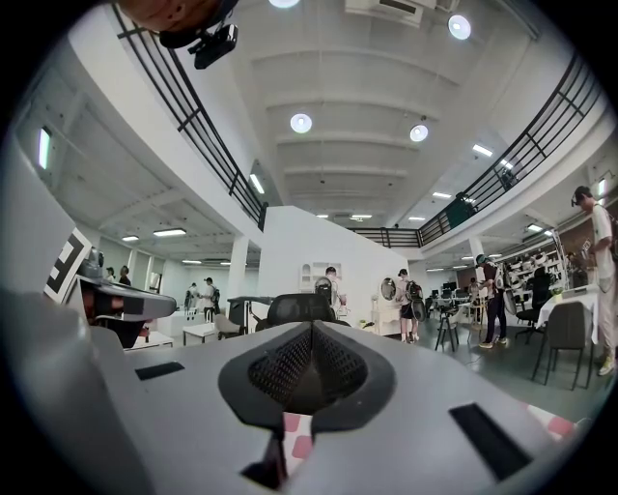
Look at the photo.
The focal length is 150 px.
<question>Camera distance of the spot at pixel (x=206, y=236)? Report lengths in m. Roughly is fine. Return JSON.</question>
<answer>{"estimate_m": 3.8}</answer>
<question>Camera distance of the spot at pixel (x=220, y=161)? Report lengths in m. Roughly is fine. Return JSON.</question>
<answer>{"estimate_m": 2.5}</answer>
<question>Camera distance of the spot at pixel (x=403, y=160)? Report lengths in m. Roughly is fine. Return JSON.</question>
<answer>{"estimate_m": 5.3}</answer>
